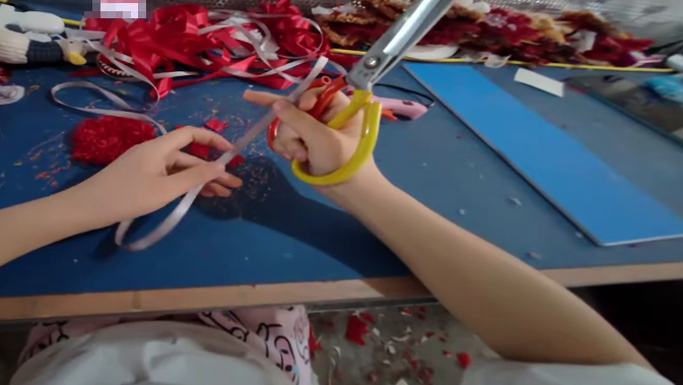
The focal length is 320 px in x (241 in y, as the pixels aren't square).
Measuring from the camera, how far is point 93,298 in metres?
0.22

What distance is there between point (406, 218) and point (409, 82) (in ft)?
1.20

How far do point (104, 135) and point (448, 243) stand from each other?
12.65 inches

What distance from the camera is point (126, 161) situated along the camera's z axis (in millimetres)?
209

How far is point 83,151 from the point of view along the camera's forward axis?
0.24 metres

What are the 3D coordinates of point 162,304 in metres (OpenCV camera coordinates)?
(-0.128, 0.113, 0.241)

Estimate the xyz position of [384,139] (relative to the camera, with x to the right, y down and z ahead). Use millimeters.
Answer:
(55, -93, 468)

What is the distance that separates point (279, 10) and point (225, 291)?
512 mm

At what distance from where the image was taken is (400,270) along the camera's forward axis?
0.36 metres

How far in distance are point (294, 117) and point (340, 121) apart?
3.6 cm

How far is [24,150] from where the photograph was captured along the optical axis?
0.731 ft

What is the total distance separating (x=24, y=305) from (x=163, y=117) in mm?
253

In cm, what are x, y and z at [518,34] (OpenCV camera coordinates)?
(31.7, -39.1, 70.1)

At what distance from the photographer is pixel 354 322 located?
1262 millimetres

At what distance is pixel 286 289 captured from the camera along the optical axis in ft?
0.96

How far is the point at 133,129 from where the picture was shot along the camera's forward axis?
27.9 centimetres

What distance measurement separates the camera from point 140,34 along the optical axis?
29.5 centimetres
